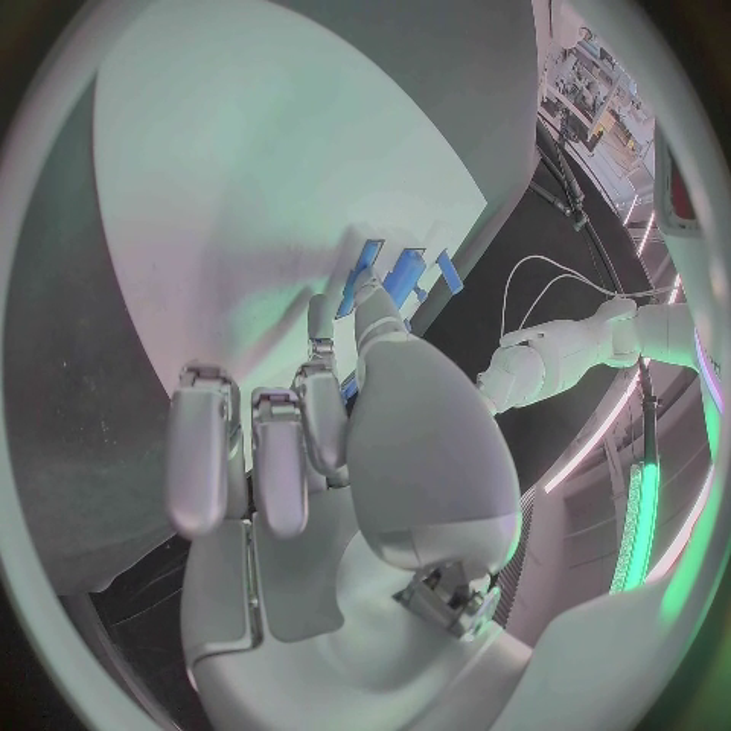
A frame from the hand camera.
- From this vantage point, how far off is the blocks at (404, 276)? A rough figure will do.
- ~0.14 m
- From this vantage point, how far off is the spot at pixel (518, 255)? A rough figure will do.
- ~0.53 m
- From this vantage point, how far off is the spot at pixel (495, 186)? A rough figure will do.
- ~0.22 m
